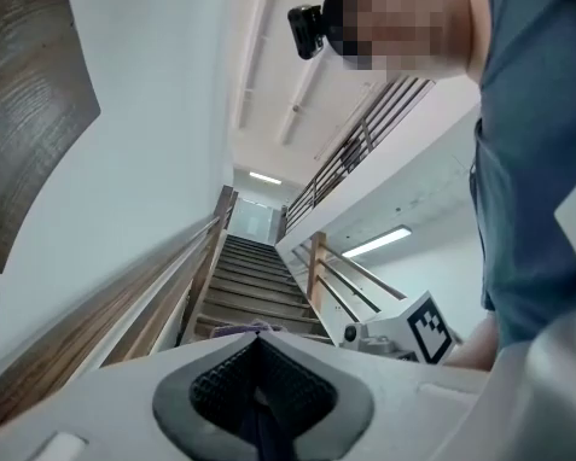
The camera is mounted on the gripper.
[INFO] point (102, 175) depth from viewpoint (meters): 0.24
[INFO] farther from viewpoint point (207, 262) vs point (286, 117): point (286, 117)
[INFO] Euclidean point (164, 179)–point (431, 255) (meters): 2.90
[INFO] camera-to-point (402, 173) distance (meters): 1.42
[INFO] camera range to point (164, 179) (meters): 0.54
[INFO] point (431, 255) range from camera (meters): 2.15
